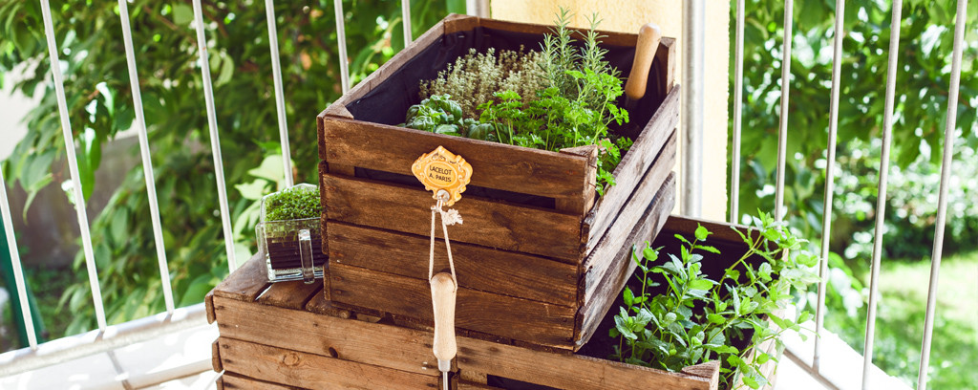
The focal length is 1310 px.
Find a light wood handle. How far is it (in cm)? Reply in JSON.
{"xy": [444, 319], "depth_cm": 173.6}
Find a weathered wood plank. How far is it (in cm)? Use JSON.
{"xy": [474, 151], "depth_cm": 166.6}
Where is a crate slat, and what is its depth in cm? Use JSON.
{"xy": [471, 208], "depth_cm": 170.5}
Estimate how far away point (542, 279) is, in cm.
170.5
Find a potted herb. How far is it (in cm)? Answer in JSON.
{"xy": [291, 234], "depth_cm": 196.3}
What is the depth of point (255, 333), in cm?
195.7
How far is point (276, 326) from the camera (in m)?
1.936
